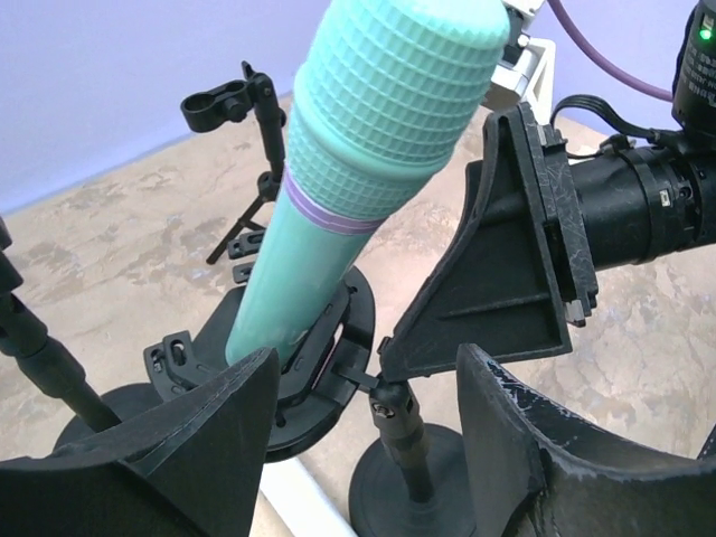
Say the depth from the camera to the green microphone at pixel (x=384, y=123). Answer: About 10.1 cm
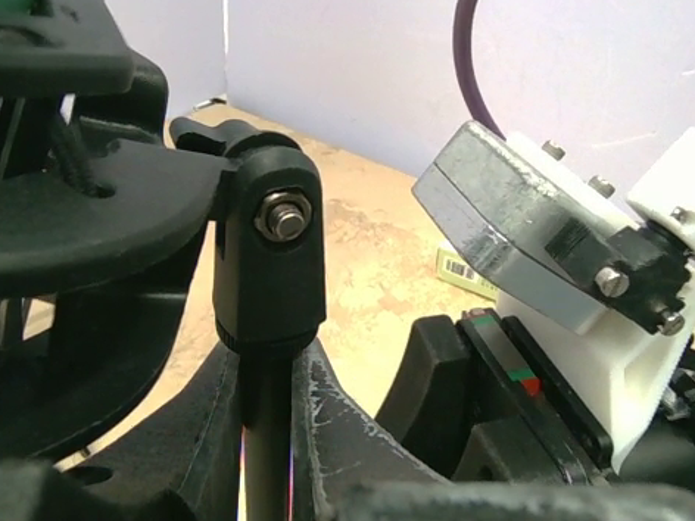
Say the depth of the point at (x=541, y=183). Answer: About 12.8 cm
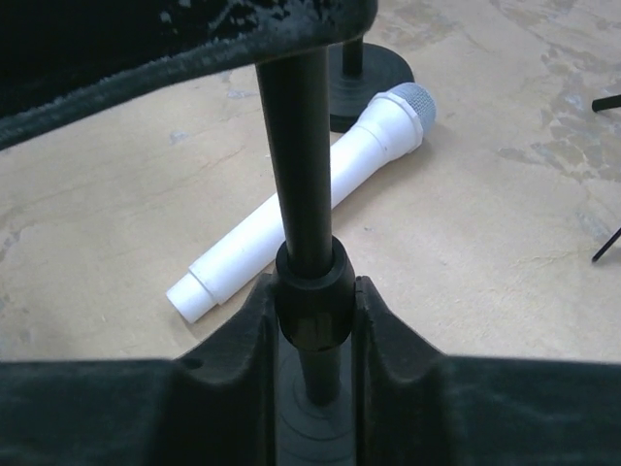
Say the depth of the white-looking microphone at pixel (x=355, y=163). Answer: About 28.6 cm
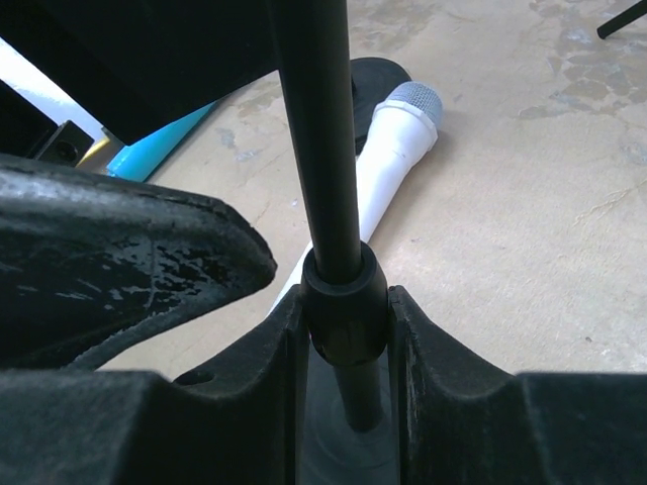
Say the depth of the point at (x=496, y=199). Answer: About 28.5 cm
